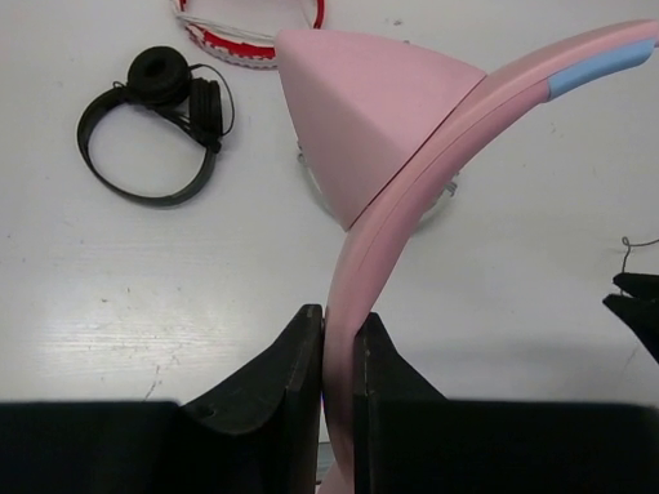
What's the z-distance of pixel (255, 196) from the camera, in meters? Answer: 0.607m.
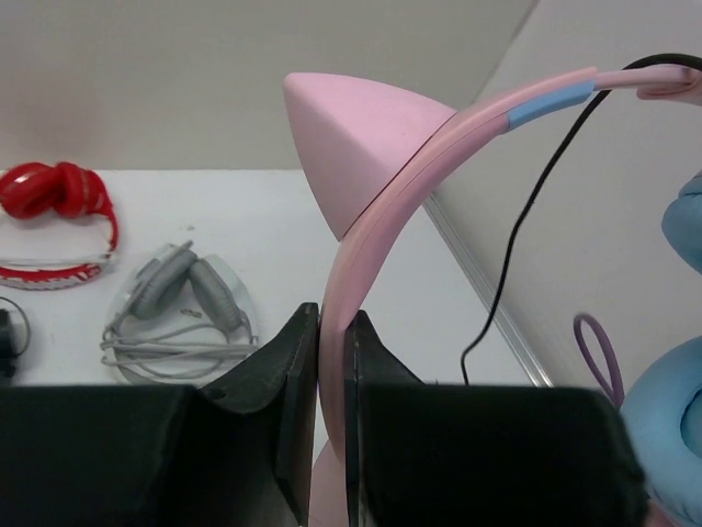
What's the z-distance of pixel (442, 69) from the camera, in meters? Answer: 0.845m.
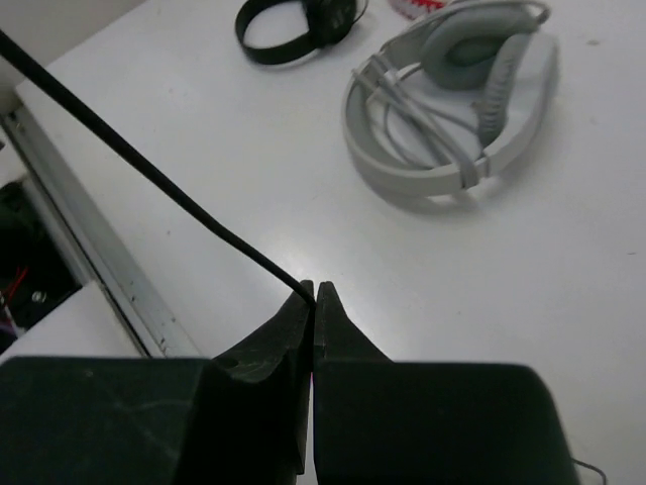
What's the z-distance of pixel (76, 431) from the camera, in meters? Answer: 0.030m.
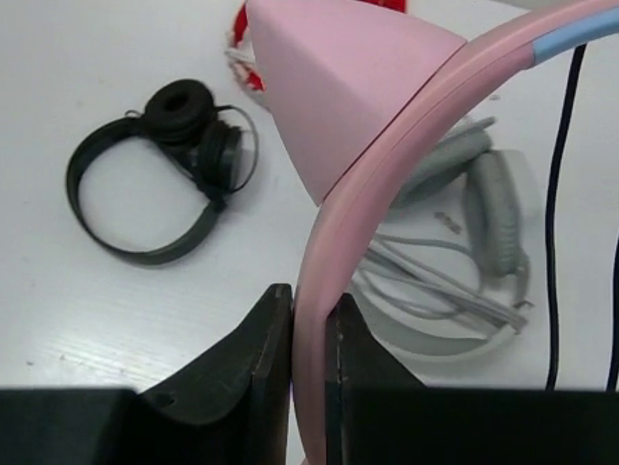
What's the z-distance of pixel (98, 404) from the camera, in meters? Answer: 0.036m.
